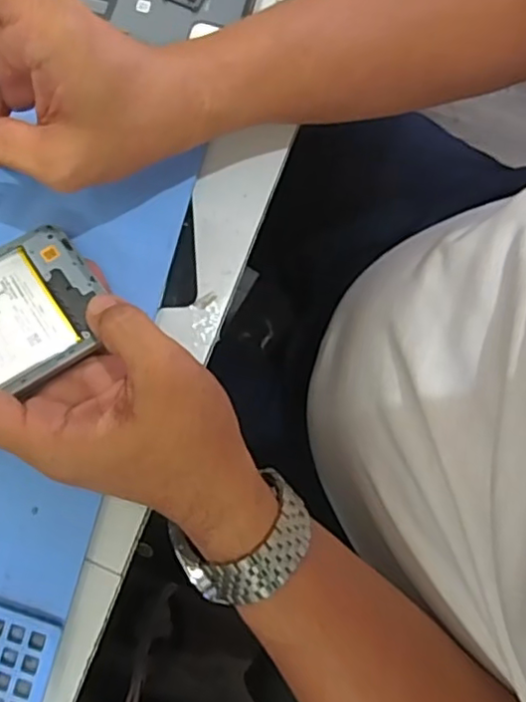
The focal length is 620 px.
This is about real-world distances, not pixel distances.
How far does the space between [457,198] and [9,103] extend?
0.408 metres

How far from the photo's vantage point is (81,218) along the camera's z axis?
32.9 centimetres

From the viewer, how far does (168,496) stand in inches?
10.81

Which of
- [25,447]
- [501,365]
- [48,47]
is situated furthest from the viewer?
[501,365]

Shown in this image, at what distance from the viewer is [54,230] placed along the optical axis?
1.019ft

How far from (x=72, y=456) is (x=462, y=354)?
0.208 metres

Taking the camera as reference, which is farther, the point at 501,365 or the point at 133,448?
the point at 501,365

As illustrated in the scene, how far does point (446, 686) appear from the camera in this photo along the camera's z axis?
0.334 meters

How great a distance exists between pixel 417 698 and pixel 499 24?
330mm

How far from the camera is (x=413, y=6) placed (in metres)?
0.317

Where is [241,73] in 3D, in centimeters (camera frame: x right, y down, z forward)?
(-1.1, -13.6, 28.7)

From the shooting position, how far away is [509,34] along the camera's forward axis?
333mm

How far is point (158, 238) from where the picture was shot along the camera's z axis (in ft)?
1.123

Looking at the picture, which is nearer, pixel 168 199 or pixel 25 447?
pixel 25 447

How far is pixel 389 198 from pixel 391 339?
0.225 metres

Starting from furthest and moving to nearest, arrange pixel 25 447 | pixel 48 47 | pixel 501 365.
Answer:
pixel 501 365, pixel 25 447, pixel 48 47

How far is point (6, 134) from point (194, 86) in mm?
92

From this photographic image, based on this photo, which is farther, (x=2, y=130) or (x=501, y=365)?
(x=501, y=365)

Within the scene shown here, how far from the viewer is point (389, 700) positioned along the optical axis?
32.5 cm

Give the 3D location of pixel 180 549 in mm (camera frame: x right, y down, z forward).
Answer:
(-44, 94, 315)

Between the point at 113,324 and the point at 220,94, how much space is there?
0.400 ft

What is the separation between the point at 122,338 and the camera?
26.4cm

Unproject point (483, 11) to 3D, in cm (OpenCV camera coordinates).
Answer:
(11.0, -17.6, 32.3)
